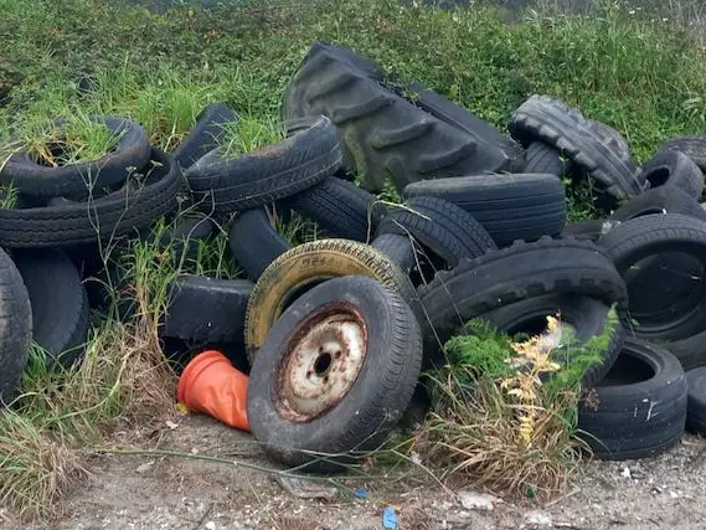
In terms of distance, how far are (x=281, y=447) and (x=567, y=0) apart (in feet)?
24.0

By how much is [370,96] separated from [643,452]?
325 centimetres

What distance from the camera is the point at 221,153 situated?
618 centimetres

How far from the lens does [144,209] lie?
5.38 metres

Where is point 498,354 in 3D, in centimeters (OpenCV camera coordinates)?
(62, 38, 437)

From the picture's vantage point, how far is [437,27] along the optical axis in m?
8.90

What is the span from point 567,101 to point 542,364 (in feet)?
15.0

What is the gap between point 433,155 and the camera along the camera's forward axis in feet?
21.5

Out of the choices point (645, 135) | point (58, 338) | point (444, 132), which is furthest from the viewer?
point (645, 135)

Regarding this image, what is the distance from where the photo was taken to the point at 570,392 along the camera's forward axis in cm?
419

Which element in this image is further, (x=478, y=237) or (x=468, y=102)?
(x=468, y=102)

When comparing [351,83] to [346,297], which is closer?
[346,297]

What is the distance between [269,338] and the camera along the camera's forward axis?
487 cm

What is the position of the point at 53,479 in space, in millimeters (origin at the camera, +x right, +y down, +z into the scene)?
(-1193, 856, 4140)

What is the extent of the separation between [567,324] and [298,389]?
50.4 inches

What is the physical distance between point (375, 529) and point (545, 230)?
2160 mm

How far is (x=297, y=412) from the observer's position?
14.9 feet

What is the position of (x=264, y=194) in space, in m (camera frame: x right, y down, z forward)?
(-0.50, -0.40, 5.77)

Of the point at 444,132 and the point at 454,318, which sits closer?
the point at 454,318

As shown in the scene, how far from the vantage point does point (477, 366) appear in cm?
437

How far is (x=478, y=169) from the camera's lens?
6492mm

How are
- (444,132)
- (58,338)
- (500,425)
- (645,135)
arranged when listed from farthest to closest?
(645,135) → (444,132) → (58,338) → (500,425)

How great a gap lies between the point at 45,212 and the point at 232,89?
2.99 metres
